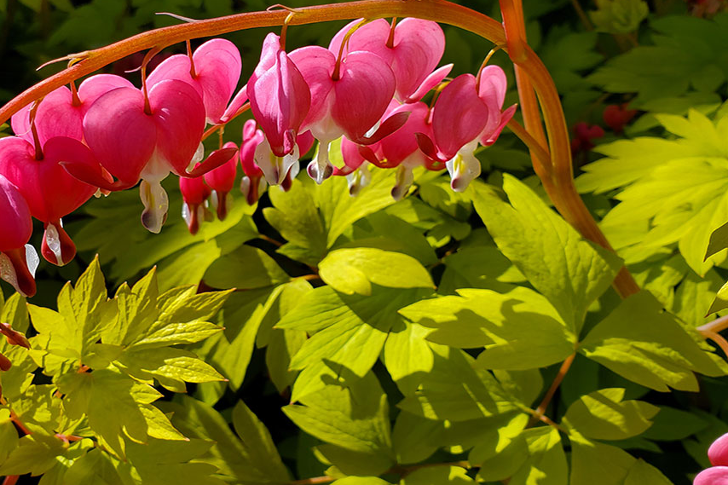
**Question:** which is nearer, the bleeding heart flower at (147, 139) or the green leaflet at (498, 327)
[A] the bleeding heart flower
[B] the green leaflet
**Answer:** A

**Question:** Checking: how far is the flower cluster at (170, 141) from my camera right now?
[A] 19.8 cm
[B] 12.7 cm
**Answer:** A

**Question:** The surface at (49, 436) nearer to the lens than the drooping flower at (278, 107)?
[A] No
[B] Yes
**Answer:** A

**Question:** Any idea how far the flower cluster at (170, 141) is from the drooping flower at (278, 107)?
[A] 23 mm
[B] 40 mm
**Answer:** A

